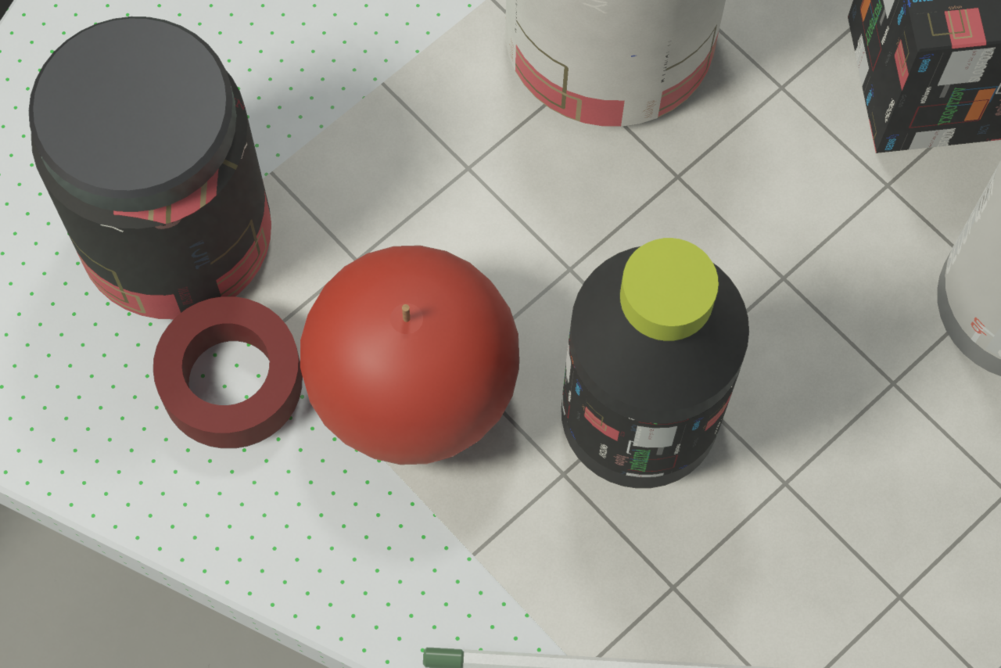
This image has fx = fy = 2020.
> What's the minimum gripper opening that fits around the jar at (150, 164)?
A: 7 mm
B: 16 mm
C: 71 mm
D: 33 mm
C
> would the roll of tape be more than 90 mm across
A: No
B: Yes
A
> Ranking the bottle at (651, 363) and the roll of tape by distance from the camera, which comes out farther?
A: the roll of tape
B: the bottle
A
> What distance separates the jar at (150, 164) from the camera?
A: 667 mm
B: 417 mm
A
